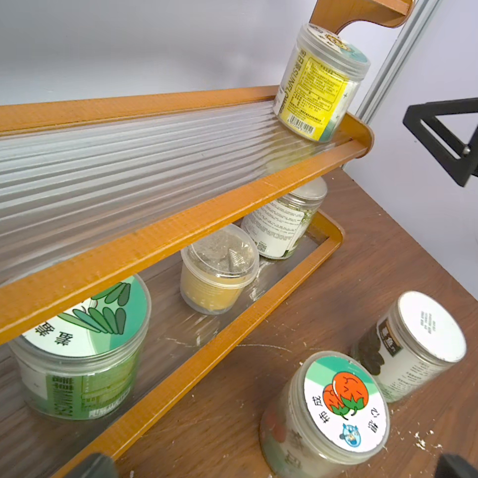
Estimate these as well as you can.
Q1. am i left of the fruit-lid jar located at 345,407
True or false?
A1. True.

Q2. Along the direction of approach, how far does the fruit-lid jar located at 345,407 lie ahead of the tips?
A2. 124 millimetres.

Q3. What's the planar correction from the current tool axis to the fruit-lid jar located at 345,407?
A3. Right 60 millimetres and down 124 millimetres.

